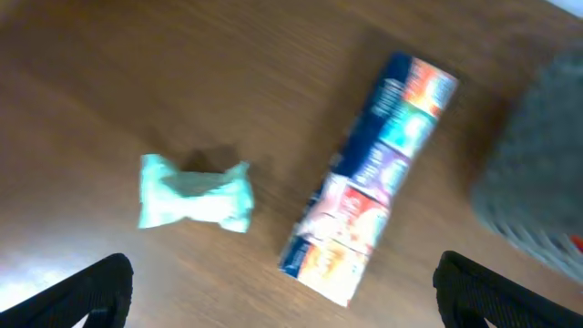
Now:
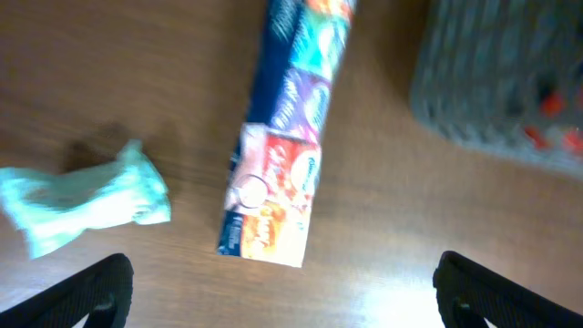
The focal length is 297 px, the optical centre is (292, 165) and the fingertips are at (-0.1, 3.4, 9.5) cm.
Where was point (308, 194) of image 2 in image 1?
[368, 243]
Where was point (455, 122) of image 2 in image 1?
[510, 223]
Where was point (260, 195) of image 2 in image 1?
[330, 231]
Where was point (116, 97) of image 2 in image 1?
[238, 127]
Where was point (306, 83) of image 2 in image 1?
[389, 155]
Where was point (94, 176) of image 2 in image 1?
[203, 179]
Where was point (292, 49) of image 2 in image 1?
[384, 127]
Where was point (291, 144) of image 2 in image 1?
[365, 199]
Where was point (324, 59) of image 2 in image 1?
[409, 141]
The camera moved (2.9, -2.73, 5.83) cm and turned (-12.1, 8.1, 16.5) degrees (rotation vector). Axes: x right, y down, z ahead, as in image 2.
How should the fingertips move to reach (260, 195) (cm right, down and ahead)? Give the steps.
In image 1: (330, 231)
Lens distortion: small
Corrected for the turn = (330, 231) rotated by (12.1, -8.1, -16.5) degrees = (296, 161)
Parallax in x = 296 - 260 = 36 px
Pixels from centre = 296 - 292 = 4 px
Depth = (focal length · move right - pixels from centre · move ahead) / parallax = (297 · 2.9 - 4 · 5.83) / 36 = (861.3 - 23.32) / 36 = 837.98 / 36 = 23.3 cm
Right of the camera = (x - centre x) · depth / focal length = (260 - 292) · 23.3 / 297 = -2.5 cm
Down from the camera = (y - centre y) · depth / focal length = (195 - 165) · 23.3 / 297 = 2.4 cm
Offset = (right, down, depth) - fingertips = (-2.5, 2.4, 23.3) - (-0.1, 3.4, 9.5) = (-2.4, -1.0, 13.8) cm
Would closing now pinch that exact spot? no
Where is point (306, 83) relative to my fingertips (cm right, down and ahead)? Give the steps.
In image 1: (389, 155)
Lens distortion: small
Corrected for the turn = (389, 155) rotated by (12.1, -8.1, -16.5) degrees = (332, 71)
Parallax in x = 332 - 306 = 26 px
Pixels from centre = 332 - 292 = 40 px
Depth = (focal length · move right - pixels from centre · move ahead) / parallax = (297 · 2.9 - 40 · 5.83) / 26 = (861.3 - 233.2) / 26 = 628.1 / 26 = 24.2 cm
Right of the camera = (x - centre x) · depth / focal length = (306 - 292) · 24.2 / 297 = 1.1 cm
Down from the camera = (y - centre y) · depth / focal length = (83 - 165) · 24.2 / 297 = -6.7 cm
Offset = (right, down, depth) - fingertips = (1.1, -6.7, 24.2) - (-0.1, 3.4, 9.5) = (1.2, -10.1, 14.7) cm
Would closing now pinch that exact spot? no
